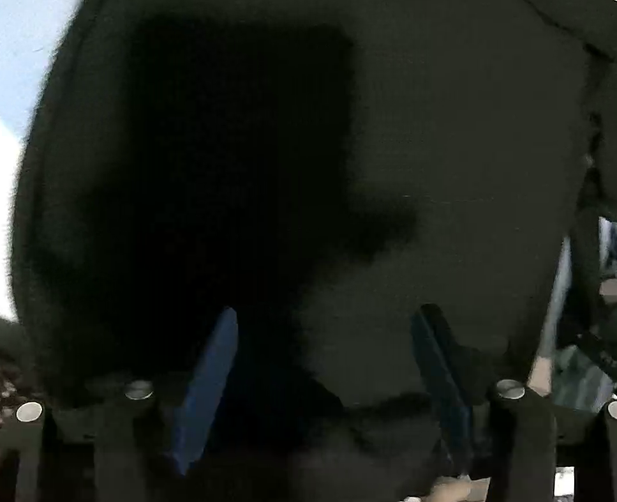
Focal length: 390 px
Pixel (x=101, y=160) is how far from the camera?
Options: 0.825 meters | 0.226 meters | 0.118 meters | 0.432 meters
0.118 meters
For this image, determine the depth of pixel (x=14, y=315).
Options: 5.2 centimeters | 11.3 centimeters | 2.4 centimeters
11.3 centimeters
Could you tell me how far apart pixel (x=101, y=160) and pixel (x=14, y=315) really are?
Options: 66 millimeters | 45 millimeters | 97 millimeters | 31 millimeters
66 millimeters
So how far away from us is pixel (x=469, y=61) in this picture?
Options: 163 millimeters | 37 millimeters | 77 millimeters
163 millimeters
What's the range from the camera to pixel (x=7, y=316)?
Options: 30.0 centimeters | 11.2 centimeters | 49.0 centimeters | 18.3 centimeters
11.2 centimeters
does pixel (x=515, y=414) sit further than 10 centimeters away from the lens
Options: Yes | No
No
